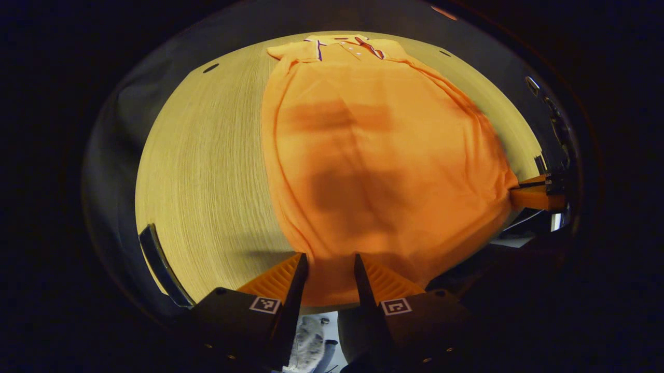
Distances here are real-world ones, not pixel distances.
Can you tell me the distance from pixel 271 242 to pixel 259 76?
302mm

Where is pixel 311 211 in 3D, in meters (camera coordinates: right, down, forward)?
(-0.019, 0.022, 0.150)

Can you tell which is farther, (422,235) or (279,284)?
(422,235)

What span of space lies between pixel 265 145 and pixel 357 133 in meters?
0.10

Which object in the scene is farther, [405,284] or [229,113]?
[229,113]

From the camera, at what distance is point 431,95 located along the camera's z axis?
0.18 metres

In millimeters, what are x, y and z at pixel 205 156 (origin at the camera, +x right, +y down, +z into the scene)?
(-169, -52, 171)

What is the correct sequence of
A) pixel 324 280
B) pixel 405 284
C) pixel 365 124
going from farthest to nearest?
pixel 365 124
pixel 324 280
pixel 405 284

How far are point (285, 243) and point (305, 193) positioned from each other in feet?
0.19

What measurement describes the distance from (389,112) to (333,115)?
0.226ft

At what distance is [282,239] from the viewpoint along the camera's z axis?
0.482 feet

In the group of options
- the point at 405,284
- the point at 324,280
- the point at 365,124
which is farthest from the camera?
the point at 365,124

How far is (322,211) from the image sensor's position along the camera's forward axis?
15.0 centimetres

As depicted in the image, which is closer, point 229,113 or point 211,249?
point 211,249

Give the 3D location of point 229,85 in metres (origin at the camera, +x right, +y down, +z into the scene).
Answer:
(-0.195, -0.228, 0.209)

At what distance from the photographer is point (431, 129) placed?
0.17 m

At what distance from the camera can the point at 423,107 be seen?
0.18 metres

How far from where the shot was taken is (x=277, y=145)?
0.17 meters

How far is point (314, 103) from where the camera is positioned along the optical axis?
180 mm

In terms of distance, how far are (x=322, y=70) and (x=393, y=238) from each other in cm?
28.4

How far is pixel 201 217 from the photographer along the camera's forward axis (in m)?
0.15

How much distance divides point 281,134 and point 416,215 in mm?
172

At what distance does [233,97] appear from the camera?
195 mm
